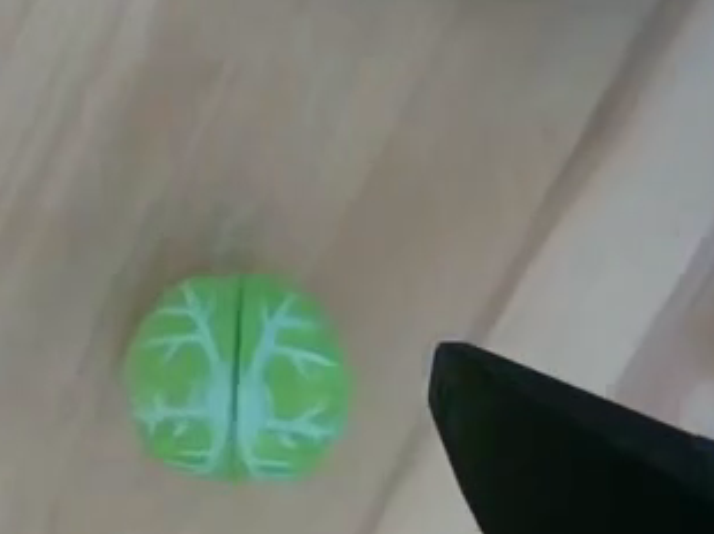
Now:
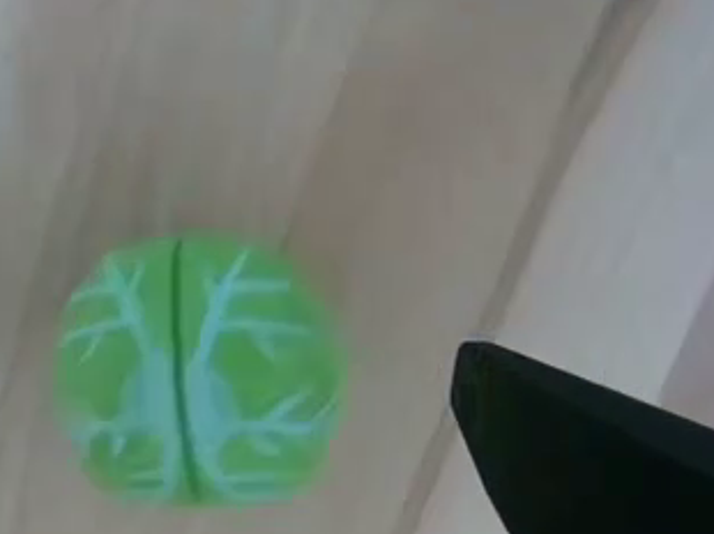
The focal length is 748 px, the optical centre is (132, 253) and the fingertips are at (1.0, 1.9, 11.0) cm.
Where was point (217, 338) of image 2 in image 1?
[268, 359]
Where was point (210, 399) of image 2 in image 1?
[257, 402]
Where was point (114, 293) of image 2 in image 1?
[191, 315]
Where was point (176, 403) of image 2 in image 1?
[231, 402]
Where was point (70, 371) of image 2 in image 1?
[150, 368]
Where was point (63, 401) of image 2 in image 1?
[138, 389]
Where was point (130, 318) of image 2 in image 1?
[203, 335]
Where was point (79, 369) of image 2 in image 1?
[159, 368]
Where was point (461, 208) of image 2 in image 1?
[454, 264]
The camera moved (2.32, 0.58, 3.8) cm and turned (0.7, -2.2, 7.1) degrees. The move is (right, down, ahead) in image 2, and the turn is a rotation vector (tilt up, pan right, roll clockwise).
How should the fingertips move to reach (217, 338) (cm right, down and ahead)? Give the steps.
Match in image 1: (268, 359)
Lens distortion: small
With the camera's turn undone = (268, 359) rotated by (-0.7, 2.2, -7.1) degrees = (311, 350)
Shift in x = 311 - 217 = 94 px
Pixels from centre = 311 - 132 = 179 px
Depth = (focal length * move right - pixels from centre * move ahead) / shift = (748 * 2.32 - 179 * 3.8) / 94 = (1735.36 - 680.2) / 94 = 1055.16 / 94 = 11.2 cm
Right of the camera = (x - centre x) * depth / focal length = (217 - 132) * 11.2 / 748 = 1.3 cm
Down from the camera = (y - centre y) * depth / focal length = (338 - 253) * 11.2 / 748 = 1.3 cm
Offset = (right, down, depth) - fingertips = (1.3, 1.3, 11.2) - (1.0, 1.9, 11.0) = (0.3, -0.6, 0.2) cm
Between the fingers? maybe
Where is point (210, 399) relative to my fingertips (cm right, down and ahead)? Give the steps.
Match in image 1: (257, 402)
Lens distortion: small
With the camera's turn undone = (257, 402) rotated by (-0.7, 2.2, -7.1) degrees = (305, 394)
Shift in x = 305 - 210 = 95 px
Pixels from centre = 305 - 132 = 173 px
Depth = (focal length * move right - pixels from centre * move ahead) / shift = (748 * 2.32 - 173 * 3.8) / 95 = (1735.36 - 657.4) / 95 = 1077.96 / 95 = 11.3 cm
Right of the camera = (x - centre x) * depth / focal length = (210 - 132) * 11.3 / 748 = 1.2 cm
Down from the camera = (y - centre y) * depth / focal length = (399 - 253) * 11.3 / 748 = 2.2 cm
Offset = (right, down, depth) - fingertips = (1.2, 2.2, 11.3) - (1.0, 1.9, 11.0) = (0.2, 0.3, 0.3) cm
Between the fingers? yes
